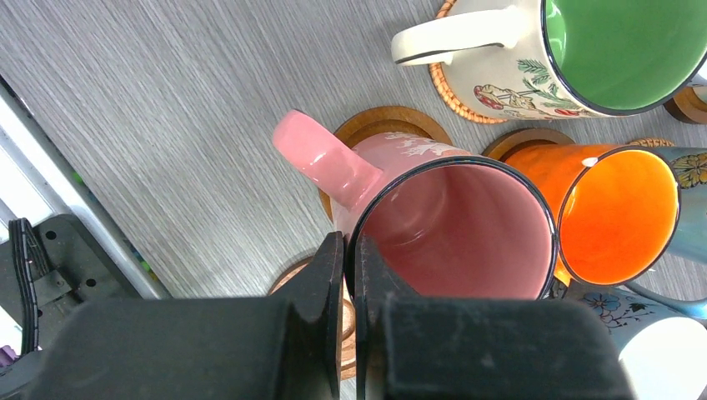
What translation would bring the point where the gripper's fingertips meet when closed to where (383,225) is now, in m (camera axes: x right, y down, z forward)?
(0.021, -0.004, 0.058)

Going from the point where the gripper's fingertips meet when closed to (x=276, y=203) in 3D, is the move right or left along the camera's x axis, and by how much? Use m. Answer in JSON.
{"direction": "left", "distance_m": 0.054}

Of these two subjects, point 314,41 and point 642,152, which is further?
point 314,41

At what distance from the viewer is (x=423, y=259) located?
19.1 cm

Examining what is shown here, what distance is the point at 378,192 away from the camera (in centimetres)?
12.8

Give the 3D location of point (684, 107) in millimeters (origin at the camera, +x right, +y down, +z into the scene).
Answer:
(287, -82, 309)

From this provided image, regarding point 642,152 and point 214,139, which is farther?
point 214,139

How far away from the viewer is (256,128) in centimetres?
25.5

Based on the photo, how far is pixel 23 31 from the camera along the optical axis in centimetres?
21.9

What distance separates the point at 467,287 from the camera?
0.547 feet

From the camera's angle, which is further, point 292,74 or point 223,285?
point 223,285

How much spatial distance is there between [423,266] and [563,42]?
20.0 cm

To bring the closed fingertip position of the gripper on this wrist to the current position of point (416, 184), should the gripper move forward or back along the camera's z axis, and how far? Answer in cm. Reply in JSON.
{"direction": "forward", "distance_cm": 5.4}

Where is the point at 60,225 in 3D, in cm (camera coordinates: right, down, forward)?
(-19.6, 1.6, 23.8)

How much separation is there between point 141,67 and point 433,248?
21.8 cm

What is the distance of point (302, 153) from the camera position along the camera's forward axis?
0.143 meters

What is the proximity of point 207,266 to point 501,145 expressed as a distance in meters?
0.245

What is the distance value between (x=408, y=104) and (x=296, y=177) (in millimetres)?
101

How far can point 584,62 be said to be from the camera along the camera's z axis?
0.238 metres

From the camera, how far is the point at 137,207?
0.822 ft

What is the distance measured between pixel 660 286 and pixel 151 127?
0.478m

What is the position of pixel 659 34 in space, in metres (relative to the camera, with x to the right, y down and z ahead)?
(0.166, -0.090, 0.193)

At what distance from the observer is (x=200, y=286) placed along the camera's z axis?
270 mm

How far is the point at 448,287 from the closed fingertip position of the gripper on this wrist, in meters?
0.058

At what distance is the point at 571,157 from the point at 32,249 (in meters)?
0.353
